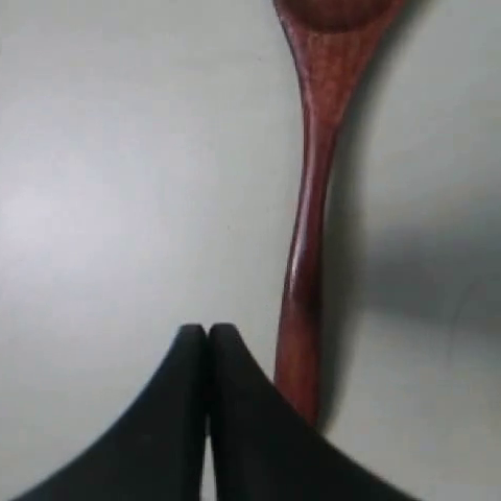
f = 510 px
- For alignment with the spoon at pixel <333, 36>, how much vertical motion in the tool frame does the gripper need (millimeters)?
- 71 millimetres up
- Should you shift left or right to be lined up with the spoon at pixel <333, 36>?
- Right
- I need the approach-axis distance from the fingertips to the spoon at pixel <333, 36>. In millimeters, please.
- 41 millimetres
